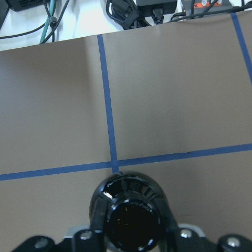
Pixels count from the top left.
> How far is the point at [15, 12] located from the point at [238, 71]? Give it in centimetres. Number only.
50.2
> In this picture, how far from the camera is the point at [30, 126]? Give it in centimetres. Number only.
40.4
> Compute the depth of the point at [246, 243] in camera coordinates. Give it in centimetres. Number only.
10.5
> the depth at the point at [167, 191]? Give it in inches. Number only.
14.4
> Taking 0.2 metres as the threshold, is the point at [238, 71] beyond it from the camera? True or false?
true
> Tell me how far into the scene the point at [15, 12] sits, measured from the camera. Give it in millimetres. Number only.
559
